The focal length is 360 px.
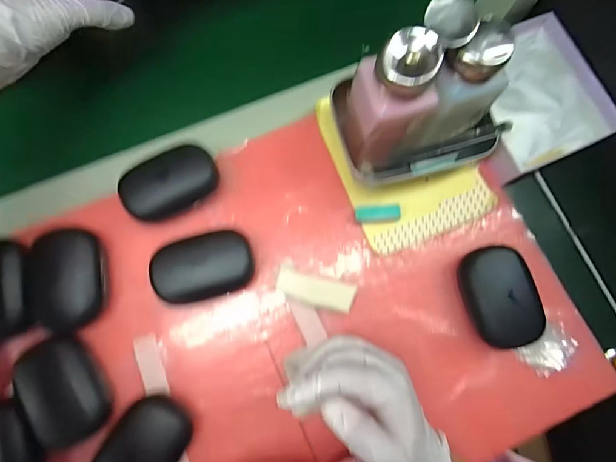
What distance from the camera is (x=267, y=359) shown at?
31.8 cm

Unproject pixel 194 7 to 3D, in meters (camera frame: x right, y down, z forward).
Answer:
(-0.136, -0.269, 0.438)

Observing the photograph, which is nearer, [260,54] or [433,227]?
[433,227]

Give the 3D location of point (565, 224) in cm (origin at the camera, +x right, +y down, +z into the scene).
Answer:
(24.8, -0.6, 34.9)

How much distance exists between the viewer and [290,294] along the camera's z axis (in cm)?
32.3

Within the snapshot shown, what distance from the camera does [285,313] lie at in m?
0.322

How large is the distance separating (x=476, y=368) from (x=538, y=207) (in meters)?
0.173

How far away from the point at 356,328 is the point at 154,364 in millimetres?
178

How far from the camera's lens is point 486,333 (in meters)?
0.299

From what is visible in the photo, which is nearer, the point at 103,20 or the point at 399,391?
the point at 399,391

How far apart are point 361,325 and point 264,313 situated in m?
0.086

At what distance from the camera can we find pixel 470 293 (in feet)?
1.018

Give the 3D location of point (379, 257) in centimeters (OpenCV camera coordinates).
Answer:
(6.5, 2.4, 32.9)

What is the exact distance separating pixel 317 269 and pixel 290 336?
0.064 meters

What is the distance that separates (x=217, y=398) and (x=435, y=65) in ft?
1.000

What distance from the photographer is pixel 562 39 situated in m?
0.339

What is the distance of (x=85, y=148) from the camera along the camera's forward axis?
40.6cm

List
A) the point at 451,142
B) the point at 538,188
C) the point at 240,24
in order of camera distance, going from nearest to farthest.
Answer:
the point at 451,142
the point at 538,188
the point at 240,24

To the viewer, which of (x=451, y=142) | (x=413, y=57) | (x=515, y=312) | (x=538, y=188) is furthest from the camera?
(x=538, y=188)

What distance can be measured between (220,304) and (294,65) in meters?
0.371

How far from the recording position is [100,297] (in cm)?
30.7

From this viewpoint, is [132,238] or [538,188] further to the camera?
[538,188]

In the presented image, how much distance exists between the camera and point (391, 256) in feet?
1.080
